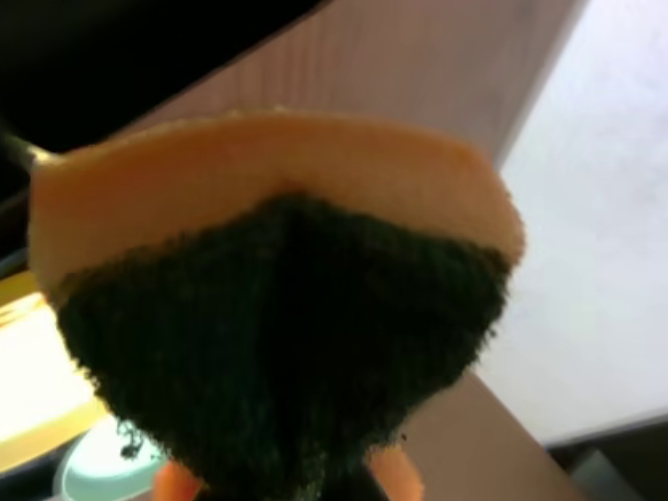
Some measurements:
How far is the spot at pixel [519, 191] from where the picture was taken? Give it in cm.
Around 65.7 cm.
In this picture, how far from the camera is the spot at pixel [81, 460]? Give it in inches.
Around 16.2 in.
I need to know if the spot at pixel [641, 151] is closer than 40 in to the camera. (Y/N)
Y
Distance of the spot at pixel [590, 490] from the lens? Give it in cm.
Close to 101.5 cm.
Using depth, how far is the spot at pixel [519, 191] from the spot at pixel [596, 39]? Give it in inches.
roughly 8.8 in
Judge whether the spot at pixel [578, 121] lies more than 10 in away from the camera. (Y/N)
Y
